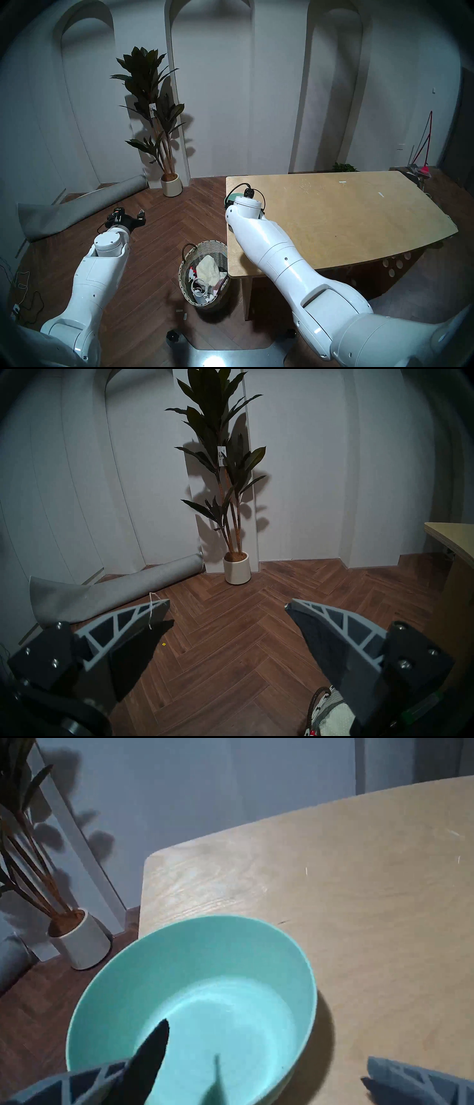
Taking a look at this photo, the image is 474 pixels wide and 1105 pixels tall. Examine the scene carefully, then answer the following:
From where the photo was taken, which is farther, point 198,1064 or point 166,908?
point 166,908

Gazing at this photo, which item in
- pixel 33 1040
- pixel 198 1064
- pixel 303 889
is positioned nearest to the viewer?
pixel 198 1064

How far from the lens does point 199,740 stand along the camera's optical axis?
139.1 centimetres

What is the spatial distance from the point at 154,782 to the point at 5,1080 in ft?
4.64

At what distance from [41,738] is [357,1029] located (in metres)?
1.64

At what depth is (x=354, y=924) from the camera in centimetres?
21.6

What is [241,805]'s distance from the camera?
1.59 metres

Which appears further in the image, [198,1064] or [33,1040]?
[33,1040]

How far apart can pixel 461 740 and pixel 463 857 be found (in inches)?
76.76

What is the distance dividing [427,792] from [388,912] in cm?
24.1

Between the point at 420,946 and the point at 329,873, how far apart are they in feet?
0.36

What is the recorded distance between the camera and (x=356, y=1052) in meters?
0.14

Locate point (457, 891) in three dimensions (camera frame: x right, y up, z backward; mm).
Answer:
(166, 27, -217)

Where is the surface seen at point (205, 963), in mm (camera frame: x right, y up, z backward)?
(-20, -25, -192)

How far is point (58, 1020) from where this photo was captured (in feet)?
4.12

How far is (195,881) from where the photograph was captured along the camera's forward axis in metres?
0.31

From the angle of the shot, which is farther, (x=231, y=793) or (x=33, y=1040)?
(x=231, y=793)

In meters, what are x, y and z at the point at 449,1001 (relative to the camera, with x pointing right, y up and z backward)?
(0.117, -0.042, -0.153)

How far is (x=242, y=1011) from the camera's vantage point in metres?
0.18

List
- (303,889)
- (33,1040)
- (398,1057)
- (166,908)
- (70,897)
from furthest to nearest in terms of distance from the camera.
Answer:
1. (70,897)
2. (33,1040)
3. (166,908)
4. (303,889)
5. (398,1057)

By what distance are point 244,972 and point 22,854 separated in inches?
53.25

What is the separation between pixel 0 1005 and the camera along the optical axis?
4.762 ft

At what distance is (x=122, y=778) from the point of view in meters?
1.42
